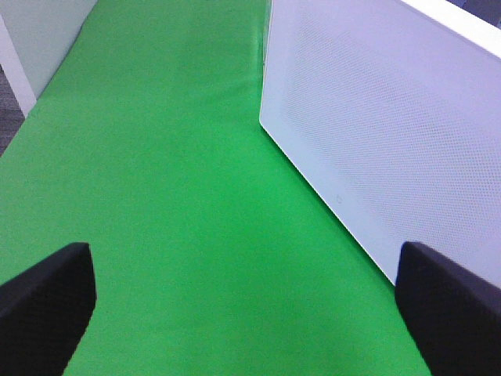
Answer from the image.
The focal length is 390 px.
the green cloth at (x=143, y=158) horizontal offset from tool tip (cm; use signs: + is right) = -12.3
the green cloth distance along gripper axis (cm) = 34.3
